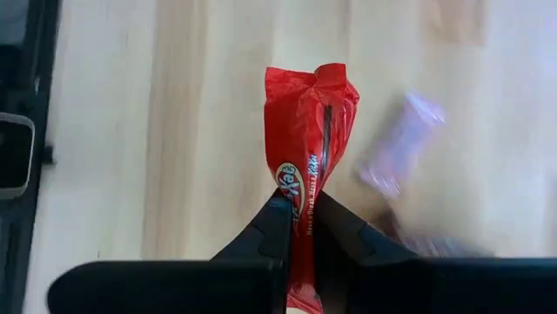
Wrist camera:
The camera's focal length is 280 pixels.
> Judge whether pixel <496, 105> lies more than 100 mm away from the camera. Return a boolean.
True
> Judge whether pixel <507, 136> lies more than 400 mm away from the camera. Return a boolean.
False
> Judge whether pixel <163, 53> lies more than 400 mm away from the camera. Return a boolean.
False
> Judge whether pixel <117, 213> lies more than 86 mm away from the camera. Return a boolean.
True
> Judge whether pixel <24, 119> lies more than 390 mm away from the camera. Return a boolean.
False
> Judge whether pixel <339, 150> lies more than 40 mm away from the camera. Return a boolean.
True
